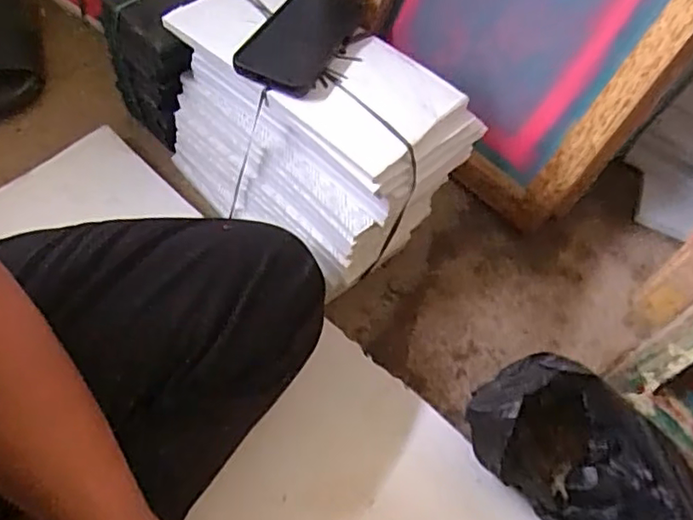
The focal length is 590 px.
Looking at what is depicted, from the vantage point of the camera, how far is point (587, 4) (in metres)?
0.641

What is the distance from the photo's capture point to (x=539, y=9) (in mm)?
674

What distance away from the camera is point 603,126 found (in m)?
0.648

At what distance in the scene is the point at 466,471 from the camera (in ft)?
1.944

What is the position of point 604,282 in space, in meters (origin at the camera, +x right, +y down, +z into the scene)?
(0.300, 0.021, 0.738)

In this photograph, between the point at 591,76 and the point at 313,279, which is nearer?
the point at 313,279

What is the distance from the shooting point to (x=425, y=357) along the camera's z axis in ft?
2.217

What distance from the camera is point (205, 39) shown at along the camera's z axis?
21.67 inches

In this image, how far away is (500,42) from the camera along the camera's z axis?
2.329 feet

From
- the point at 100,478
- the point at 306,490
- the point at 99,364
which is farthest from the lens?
the point at 306,490

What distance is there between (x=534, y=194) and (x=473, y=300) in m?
0.145

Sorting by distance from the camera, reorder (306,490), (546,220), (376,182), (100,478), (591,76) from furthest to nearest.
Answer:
(546,220)
(591,76)
(306,490)
(376,182)
(100,478)

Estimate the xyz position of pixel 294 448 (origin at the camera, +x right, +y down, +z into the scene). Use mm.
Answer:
(-51, 172, 575)

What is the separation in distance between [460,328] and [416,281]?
0.236 feet

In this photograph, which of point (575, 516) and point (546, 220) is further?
point (546, 220)

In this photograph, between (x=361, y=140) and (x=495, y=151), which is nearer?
(x=361, y=140)

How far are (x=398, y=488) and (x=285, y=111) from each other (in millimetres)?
361

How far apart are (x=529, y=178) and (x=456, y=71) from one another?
0.161 meters

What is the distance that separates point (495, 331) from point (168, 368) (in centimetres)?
37.9

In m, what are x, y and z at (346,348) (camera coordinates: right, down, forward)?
(-0.002, 0.087, 0.627)

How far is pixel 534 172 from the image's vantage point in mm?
726

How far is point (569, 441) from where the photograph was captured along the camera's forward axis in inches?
22.94

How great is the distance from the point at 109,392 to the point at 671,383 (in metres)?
0.531
